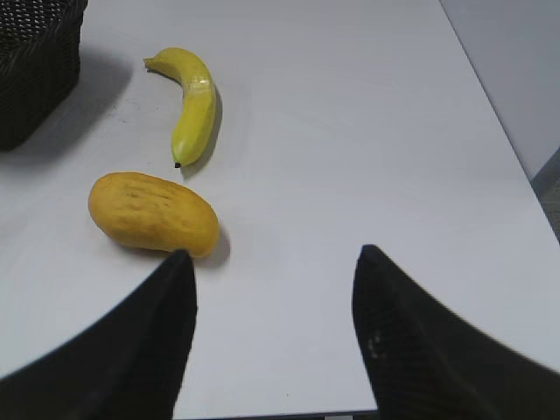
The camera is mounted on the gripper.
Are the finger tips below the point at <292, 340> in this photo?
no
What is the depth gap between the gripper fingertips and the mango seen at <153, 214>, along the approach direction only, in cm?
roughly 19.8 cm
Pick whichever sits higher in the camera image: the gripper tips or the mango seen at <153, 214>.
the mango seen at <153, 214>
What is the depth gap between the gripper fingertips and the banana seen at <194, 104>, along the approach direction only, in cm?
roughly 33.4 cm
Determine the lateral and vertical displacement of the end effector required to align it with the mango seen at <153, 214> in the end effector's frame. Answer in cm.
left by 9.2 cm; down by 7.9 cm
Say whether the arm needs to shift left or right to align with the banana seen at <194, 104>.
left
